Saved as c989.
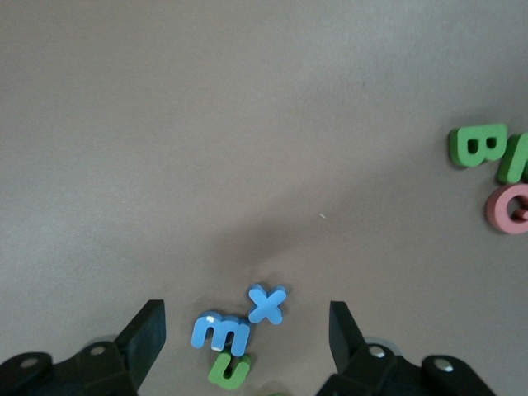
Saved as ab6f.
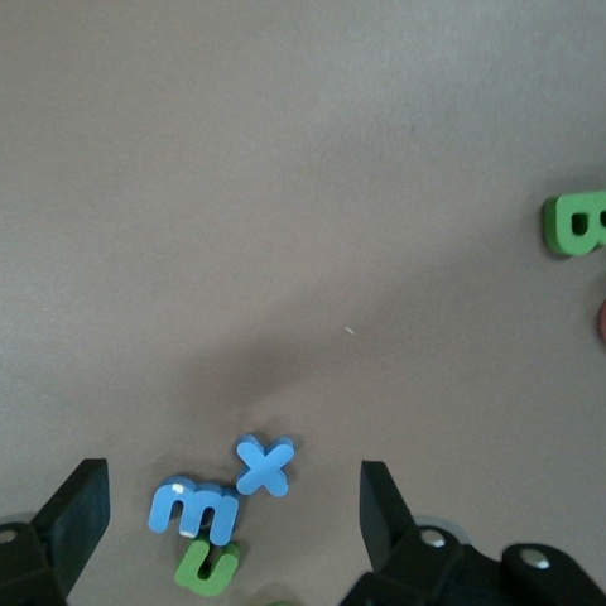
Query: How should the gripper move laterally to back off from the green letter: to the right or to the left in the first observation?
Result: left
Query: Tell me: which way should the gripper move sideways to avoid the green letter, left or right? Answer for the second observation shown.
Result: left
